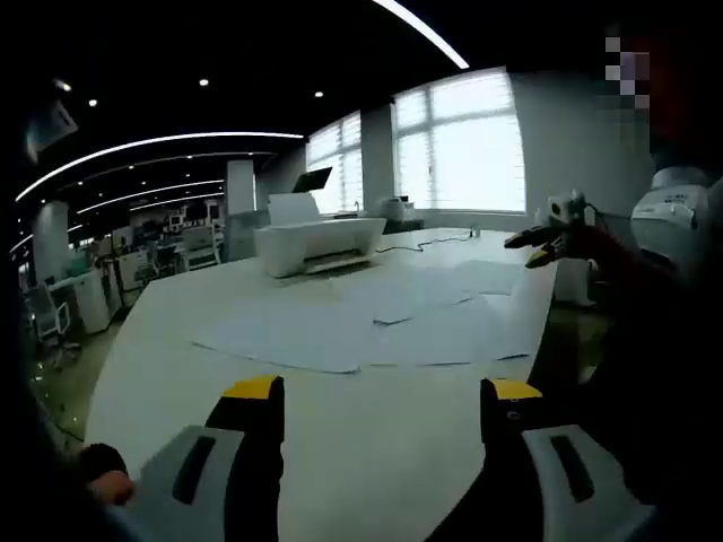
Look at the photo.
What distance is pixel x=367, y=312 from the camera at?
16.5 in, roughly.
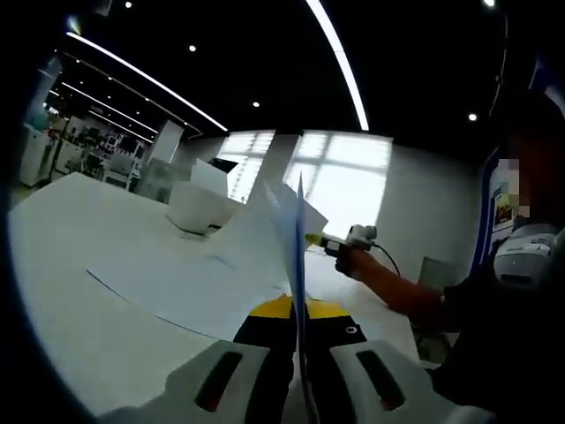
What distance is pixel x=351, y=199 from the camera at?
107.9 in, roughly.
